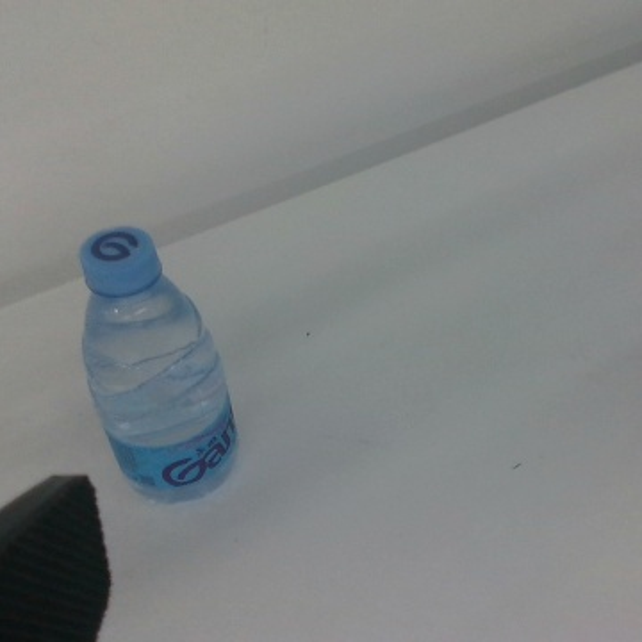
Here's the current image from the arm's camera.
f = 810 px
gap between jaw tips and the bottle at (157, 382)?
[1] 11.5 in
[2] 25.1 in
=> [1]
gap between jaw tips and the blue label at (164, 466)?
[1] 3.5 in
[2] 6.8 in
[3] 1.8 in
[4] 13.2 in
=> [4]
